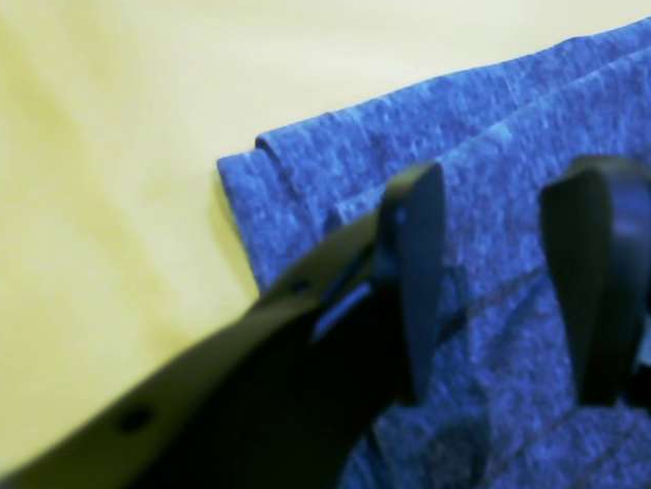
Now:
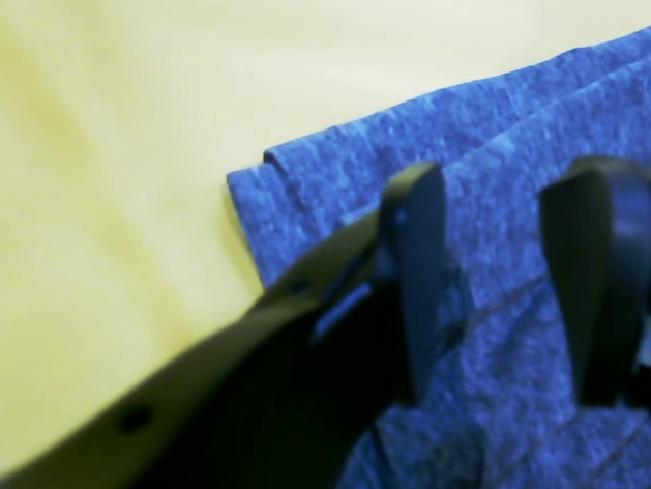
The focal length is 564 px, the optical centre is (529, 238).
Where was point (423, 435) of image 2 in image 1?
[417, 428]
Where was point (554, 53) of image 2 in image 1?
[552, 42]
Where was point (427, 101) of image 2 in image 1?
[424, 88]
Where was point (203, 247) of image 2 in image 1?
[192, 234]
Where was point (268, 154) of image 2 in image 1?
[260, 140]
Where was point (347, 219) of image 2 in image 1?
[340, 207]
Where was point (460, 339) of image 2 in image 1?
[454, 330]
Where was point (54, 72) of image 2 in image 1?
[39, 51]
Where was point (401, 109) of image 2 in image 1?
[396, 96]
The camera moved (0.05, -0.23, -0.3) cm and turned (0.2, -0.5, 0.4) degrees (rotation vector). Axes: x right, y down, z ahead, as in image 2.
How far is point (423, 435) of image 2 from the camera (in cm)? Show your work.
Match in image 1: (417, 428)
Lens distortion: small
With the camera's turn undone = (417, 428) rotated by (-0.2, 0.5, -0.4) degrees = (423, 431)
Shift in y = 431 − 435 = -4 px, too small to triangulate
Estimated depth ≈ 15.4 cm
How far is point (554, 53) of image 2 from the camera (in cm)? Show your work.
Match in image 1: (552, 42)
Lens distortion: small
With the camera's turn undone = (552, 42) rotated by (-0.2, 0.5, -0.4) degrees = (556, 44)
Shift in y = 44 − 53 = -9 px, too small to triangulate
Estimated depth ≈ 19.9 cm
